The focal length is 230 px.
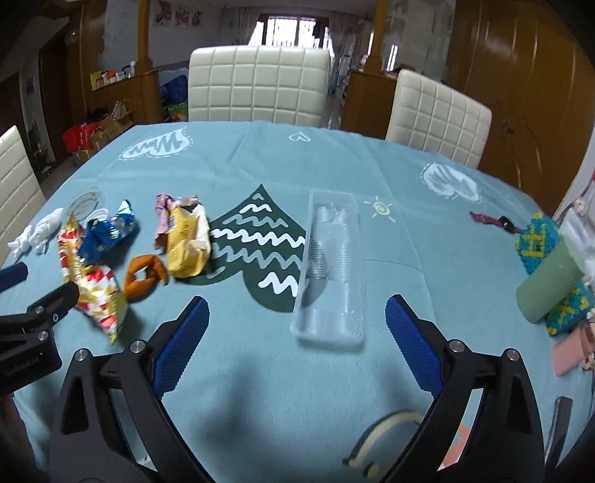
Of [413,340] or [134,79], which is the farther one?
[134,79]

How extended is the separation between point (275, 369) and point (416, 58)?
8.375ft

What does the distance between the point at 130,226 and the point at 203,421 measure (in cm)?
20.2

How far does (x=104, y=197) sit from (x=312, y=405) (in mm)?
369

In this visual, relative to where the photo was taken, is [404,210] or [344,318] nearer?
[344,318]

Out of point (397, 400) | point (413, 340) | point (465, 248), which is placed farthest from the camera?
point (465, 248)

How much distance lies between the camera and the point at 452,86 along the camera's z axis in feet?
4.281

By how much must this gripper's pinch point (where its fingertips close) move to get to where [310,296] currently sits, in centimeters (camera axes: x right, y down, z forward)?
(1.0, 1.2, 6.0)

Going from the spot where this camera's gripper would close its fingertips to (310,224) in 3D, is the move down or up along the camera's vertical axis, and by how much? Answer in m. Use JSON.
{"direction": "up", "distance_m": 0.052}

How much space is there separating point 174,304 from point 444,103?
807mm

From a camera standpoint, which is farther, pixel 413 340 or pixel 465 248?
pixel 465 248

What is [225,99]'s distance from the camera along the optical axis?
0.527 metres

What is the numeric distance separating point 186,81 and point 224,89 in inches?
90.92

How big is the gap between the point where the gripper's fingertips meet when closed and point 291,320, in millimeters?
51

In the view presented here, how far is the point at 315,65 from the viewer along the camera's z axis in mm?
460

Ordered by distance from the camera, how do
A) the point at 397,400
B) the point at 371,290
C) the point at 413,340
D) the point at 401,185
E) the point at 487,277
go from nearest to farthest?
the point at 413,340 < the point at 397,400 < the point at 371,290 < the point at 487,277 < the point at 401,185

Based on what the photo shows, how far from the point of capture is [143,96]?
1.468 meters

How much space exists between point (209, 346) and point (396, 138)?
2.238 feet

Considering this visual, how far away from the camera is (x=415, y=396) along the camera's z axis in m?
0.129

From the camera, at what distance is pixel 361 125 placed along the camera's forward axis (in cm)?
164.2

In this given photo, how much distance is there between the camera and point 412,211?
29.2cm

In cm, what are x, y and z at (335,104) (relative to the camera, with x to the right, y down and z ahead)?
(73.0, -254.3, 376.6)

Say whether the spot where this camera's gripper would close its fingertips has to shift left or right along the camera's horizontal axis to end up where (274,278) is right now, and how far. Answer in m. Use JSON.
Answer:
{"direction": "left", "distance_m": 0.021}

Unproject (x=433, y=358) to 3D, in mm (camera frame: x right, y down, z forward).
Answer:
(48, 42, 62)

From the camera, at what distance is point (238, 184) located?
0.291 metres

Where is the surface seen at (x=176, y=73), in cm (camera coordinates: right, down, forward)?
(-140.7, -192.1, 187.3)

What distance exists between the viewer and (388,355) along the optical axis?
15.5cm
